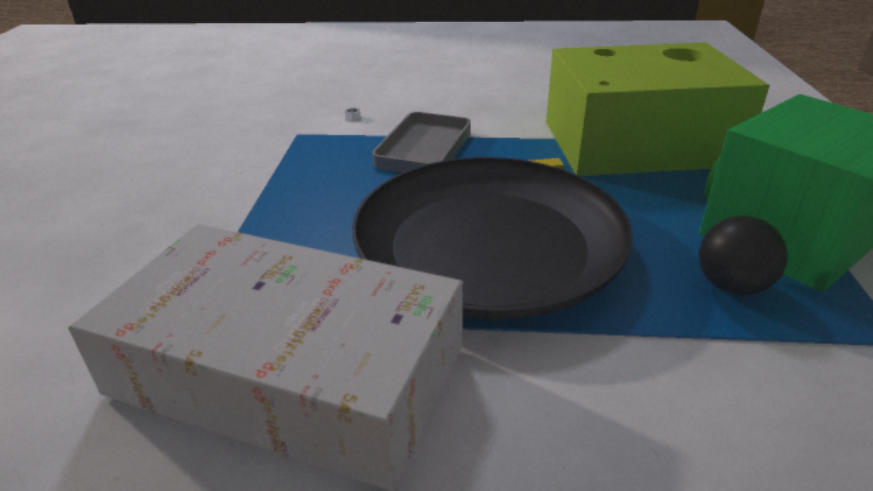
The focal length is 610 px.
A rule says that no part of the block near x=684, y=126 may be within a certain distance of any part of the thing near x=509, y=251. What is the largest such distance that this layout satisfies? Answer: Approximately 0.031 m.
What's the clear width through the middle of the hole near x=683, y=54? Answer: Approximately 0.032 m.
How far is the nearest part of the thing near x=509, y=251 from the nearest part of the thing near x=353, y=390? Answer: Approximately 0.007 m.
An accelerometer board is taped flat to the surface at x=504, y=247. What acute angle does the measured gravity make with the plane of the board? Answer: Approximately 90 degrees.
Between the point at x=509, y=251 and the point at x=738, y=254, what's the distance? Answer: Approximately 0.123 m.
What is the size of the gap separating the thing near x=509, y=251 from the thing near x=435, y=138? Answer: Approximately 0.015 m.
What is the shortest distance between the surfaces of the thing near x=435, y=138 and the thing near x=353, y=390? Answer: Approximately 0.159 m.
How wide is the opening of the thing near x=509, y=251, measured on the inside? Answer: Approximately 0.160 m.
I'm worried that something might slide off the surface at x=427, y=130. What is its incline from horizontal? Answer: Approximately 1 degree.
